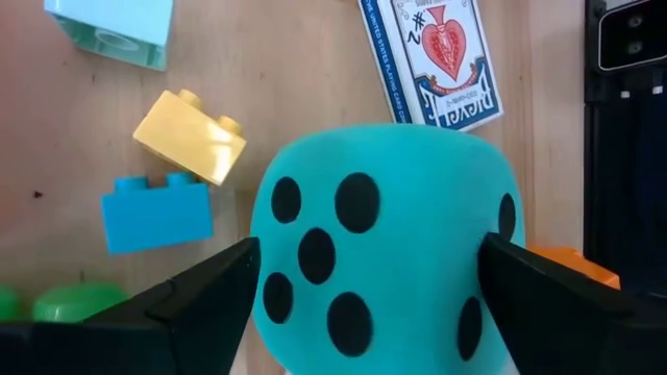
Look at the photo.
From this view, does the yellow block at (200, 142) appear wider than 9 millimeters?
[A] Yes
[B] No
=> A
Find the yellow block at (200, 142) in the image. Is the teal die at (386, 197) to the right or left of it?
[A] left
[B] right
=> B
Horizontal position check: is the teal die right or left of the blue block at (158, 217) in the image?
[A] left
[B] right
=> B
in the photo, does the blue block at (158, 217) have to go down or up to get to the yellow block at (200, 142)?
[A] down
[B] up
=> B
